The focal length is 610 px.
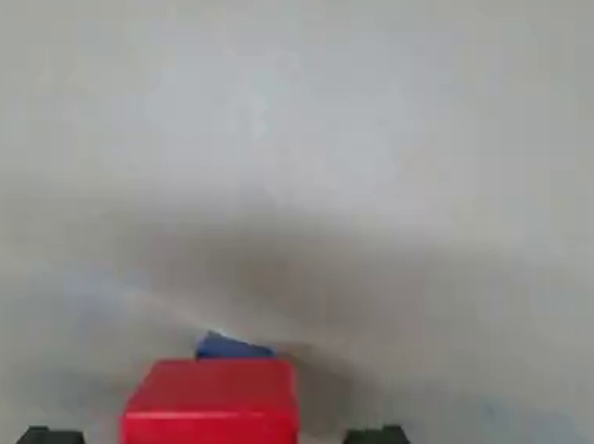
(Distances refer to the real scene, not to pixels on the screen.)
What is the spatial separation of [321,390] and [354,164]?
0.100 metres

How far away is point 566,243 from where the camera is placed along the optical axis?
265 millimetres

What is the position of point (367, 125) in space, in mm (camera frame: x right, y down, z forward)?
(29, -41, 261)

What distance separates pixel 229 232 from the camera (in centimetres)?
26.1

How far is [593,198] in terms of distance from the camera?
0.265m

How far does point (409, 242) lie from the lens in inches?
10.37

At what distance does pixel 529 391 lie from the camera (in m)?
0.268

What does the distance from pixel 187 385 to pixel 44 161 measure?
0.435ft

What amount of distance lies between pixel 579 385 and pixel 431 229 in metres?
0.095

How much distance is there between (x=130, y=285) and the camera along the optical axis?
0.857 feet

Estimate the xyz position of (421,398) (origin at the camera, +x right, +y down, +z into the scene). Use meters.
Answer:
(0.055, 0.078, 0.266)

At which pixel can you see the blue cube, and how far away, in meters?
(234, 346), 0.259 meters

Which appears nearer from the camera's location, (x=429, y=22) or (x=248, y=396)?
(x=248, y=396)

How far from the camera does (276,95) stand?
25.9cm

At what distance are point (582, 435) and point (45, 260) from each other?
249mm

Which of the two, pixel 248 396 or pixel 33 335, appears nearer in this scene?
pixel 248 396

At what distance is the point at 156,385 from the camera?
0.182m
